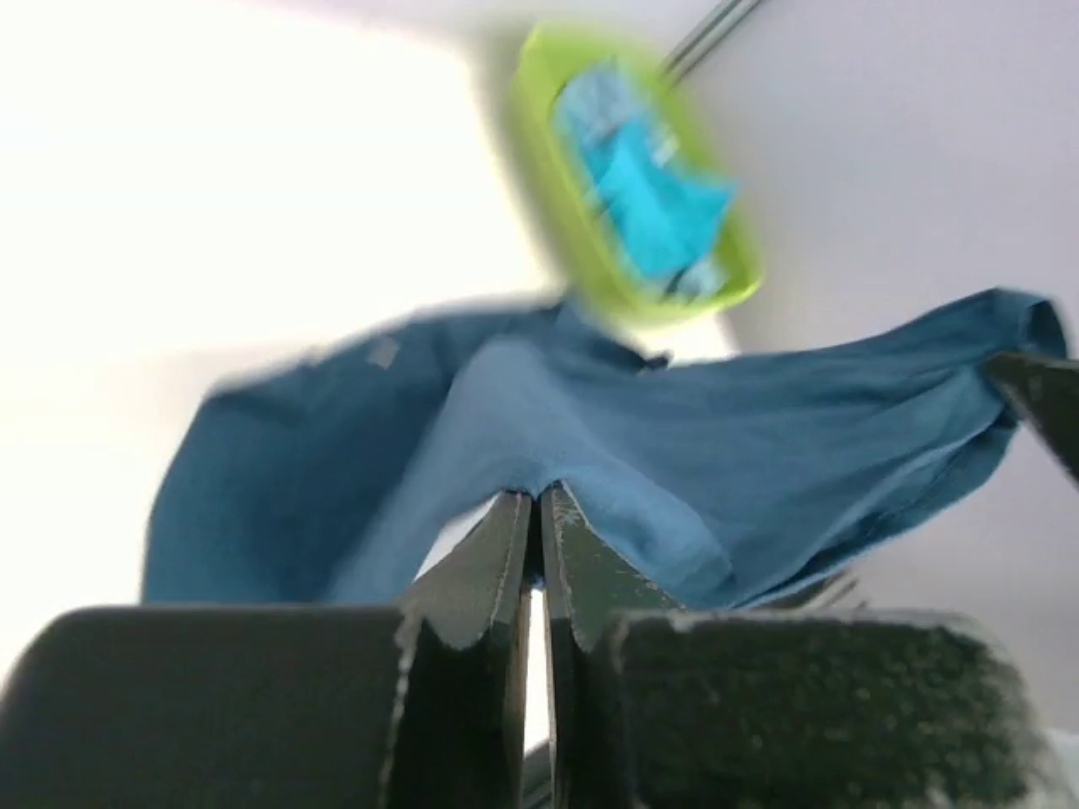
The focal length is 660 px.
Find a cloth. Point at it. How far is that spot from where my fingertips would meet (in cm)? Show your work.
Where the fingertips would meet: at (536, 491), depth ~ 14.9 cm
Cloth: at (665, 211), depth ~ 75.4 cm
Ahead = object depth - fingertip depth = 75.4 - 14.9 = 60.5 cm
Right of the fingertips ~ 14.0 cm
Down from the fingertips ~ -24.9 cm
Distance = sqrt(ahead**2 + right**2 + down**2) = sqrt(60.5**2 + 14.0**2 + (-24.9)**2) = 66.9 cm
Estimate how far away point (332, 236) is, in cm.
56.0
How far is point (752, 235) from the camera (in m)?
0.88
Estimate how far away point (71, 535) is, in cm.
38.4
